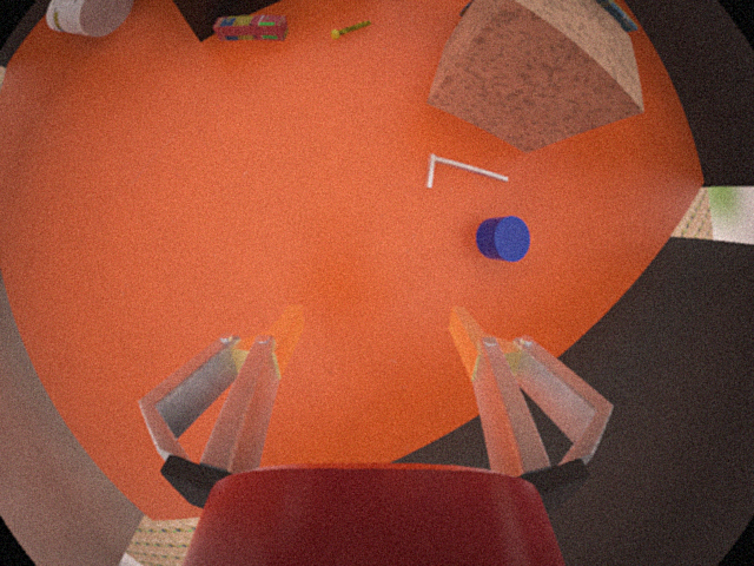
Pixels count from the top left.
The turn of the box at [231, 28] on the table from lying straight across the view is 12°.
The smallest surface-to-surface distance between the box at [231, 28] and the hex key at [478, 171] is 143 mm.
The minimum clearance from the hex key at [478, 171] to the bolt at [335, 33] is 115 mm.
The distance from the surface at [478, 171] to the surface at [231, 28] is 215 mm.
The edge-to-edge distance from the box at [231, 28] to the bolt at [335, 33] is 33 mm.
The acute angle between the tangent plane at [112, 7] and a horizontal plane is 90°.
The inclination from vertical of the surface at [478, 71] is 0°.
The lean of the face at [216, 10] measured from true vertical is 0°.
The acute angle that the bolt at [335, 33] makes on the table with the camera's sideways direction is 33°.
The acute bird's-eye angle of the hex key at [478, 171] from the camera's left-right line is 8°.
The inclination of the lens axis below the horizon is 78°.
